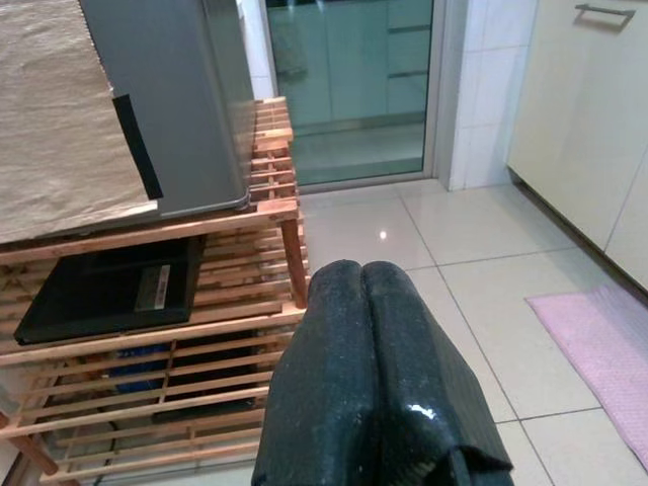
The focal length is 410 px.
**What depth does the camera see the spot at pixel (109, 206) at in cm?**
45.0 cm.

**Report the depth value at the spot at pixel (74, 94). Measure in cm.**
38.6 cm.

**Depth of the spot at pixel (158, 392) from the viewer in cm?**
71.6 cm.

